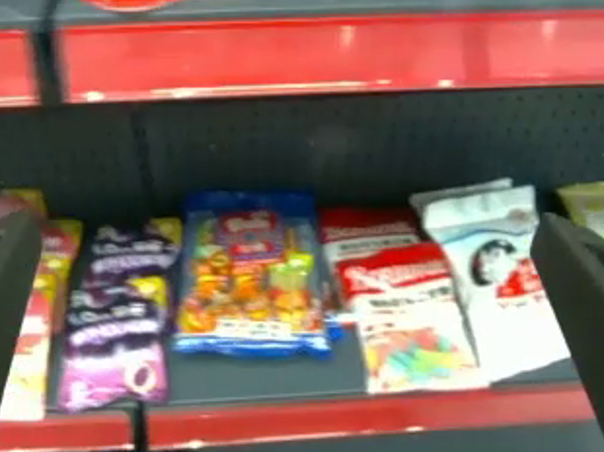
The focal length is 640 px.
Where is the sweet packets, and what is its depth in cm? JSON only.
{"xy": [244, 271], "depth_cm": 70.2}
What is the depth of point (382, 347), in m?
0.653
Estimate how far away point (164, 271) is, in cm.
72.3
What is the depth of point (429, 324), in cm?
66.0
